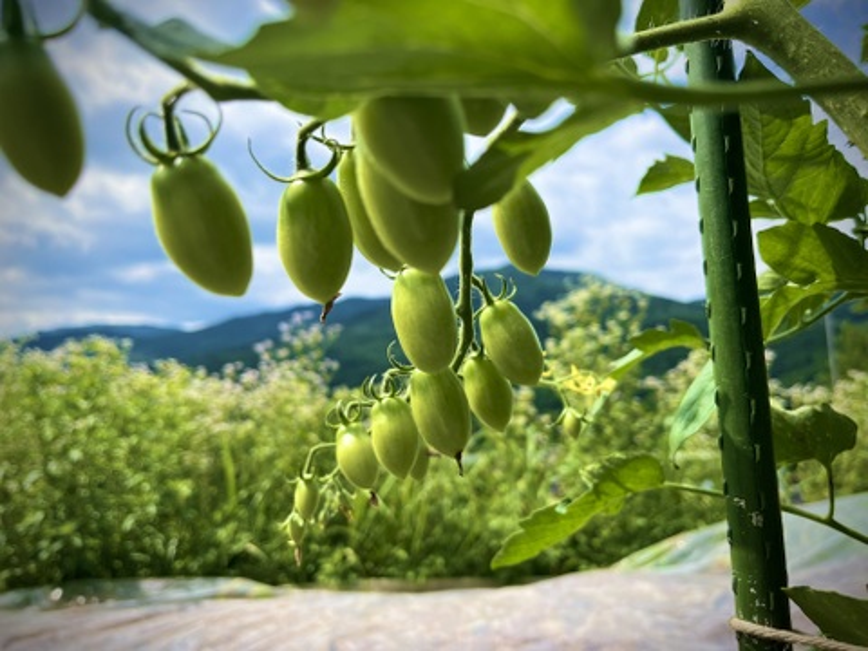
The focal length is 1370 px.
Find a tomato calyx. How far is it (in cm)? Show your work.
Pixel: (304, 158)
Opposite edges: (261, 170), (349, 145)
Apparent span = √((349 − 261)² + (170 − 145)²) = 91 px
Actual span ≈ 2.9 cm
Distance from the camera = focal length × actual span / apparent span = 1370 × 2.9 / 91 = 43.7 cm
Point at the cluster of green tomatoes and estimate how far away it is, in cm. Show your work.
Pixel: (420, 301)
Opposite edges: (413, 478), (424, 98)
Apparent span = √((424 − 413)² + (478 − 98)²) = 380 px
Actual span ≈ 13.2 cm
Distance from the camera = focal length × actual span / apparent span = 1370 × 13.2 / 380 = 47.6 cm
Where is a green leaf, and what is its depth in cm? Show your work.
Pixel: (532, 150)
Opposite edges: (456, 196), (639, 103)
Apparent span = √((639 − 456)² + (196 − 103)²) = 205 px
Actual span ≈ 5.3 cm
Distance from the camera = focal length × actual span / apparent span = 1370 × 5.3 / 205 = 35.4 cm
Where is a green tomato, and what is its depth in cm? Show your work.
Pixel: (203, 225)
Opposite edges: (172, 163), (237, 295)
Apparent span = √((237 − 172)² + (295 − 163)²) = 147 px
Actual span ≈ 4.2 cm
Distance from the camera = focal length × actual span / apparent span = 1370 × 4.2 / 147 = 39.1 cm
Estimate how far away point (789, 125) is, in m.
0.70
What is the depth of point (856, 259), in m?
0.65
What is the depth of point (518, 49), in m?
0.31
